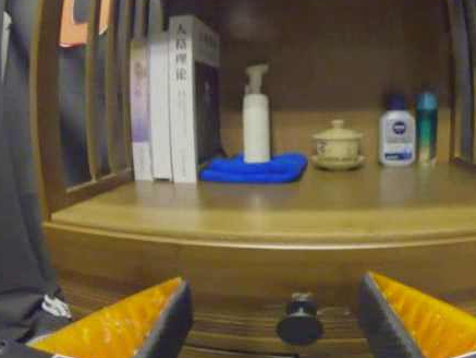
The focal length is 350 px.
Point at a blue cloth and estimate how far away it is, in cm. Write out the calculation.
Location: (233, 171)
Edges: (206, 168), (304, 168)
Apparent size = 304 − 206 = 98 px
Physical size ≈ 14.0 cm
Depth = focal length × physical size ÷ apparent size = 350 × 14.0 ÷ 98 = 50.0 cm
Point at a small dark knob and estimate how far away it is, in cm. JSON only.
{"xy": [301, 326], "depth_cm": 23.4}
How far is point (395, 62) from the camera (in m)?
0.58
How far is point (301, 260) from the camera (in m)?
0.27
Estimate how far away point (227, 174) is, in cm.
48.5
